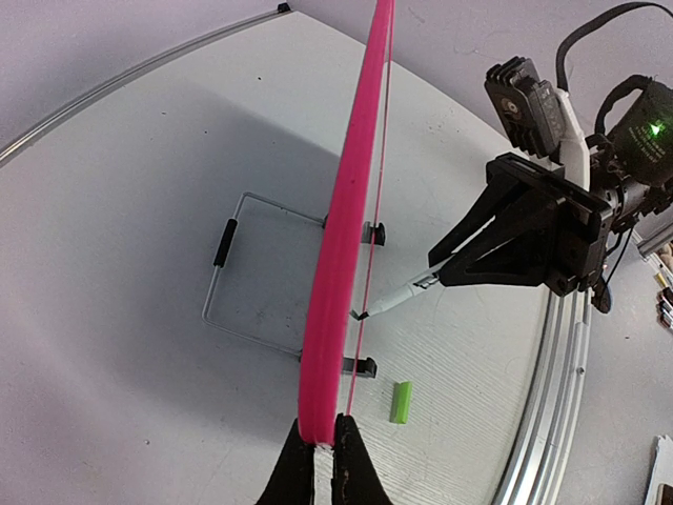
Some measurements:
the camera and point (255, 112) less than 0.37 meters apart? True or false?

false

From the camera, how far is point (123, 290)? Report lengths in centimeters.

31 centimeters

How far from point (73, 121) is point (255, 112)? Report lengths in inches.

10 inches

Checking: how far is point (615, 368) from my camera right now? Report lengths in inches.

17 inches

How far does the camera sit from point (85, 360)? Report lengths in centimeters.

26 centimeters

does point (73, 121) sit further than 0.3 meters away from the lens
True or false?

true

